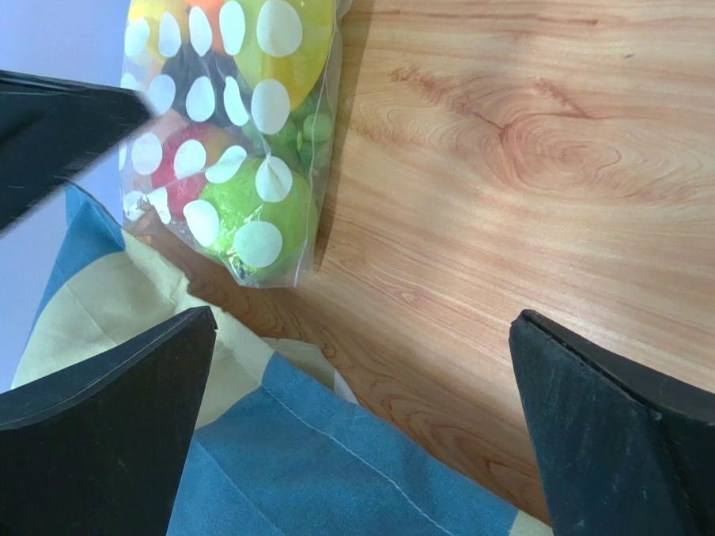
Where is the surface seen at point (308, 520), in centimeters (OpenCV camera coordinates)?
(-2.2, 11.1, 22.3)

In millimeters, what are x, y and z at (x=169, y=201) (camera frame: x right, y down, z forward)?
(-133, -47, 360)

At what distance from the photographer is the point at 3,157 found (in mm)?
165

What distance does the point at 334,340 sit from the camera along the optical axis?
358 mm

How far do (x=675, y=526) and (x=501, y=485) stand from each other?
225mm

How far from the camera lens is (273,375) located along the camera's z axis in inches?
11.79

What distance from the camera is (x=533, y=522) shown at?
0.674ft

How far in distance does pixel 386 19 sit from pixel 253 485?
28.3 cm

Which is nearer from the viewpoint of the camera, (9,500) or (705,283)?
(9,500)

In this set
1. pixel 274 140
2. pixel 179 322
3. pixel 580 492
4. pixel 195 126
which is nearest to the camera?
pixel 580 492

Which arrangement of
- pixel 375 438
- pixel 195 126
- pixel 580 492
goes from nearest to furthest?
pixel 580 492 → pixel 375 438 → pixel 195 126

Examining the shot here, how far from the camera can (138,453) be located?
0.10 meters

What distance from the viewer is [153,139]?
0.38 m

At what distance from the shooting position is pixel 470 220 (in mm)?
287

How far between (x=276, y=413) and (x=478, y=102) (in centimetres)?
20.7

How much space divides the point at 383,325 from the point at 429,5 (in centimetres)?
19.8

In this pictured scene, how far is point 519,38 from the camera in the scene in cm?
26.6

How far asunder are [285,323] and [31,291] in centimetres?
37.2

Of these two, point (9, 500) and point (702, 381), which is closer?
point (9, 500)

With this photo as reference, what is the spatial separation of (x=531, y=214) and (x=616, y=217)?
0.135 feet

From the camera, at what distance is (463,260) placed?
29.1 cm

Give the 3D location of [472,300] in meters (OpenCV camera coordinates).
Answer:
(0.065, 0.018, 0.288)

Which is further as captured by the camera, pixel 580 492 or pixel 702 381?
pixel 702 381
